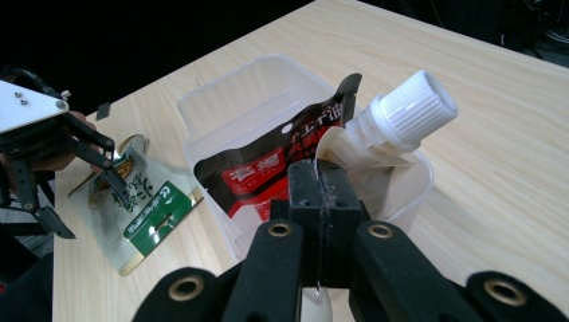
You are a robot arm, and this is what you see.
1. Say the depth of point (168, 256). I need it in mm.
Its depth is about 293mm.
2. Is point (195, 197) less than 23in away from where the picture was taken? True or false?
True.
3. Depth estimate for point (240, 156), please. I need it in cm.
It's roughly 17.3cm from the lens.
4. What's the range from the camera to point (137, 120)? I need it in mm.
474mm from the camera.
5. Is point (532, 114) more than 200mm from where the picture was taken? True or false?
True.
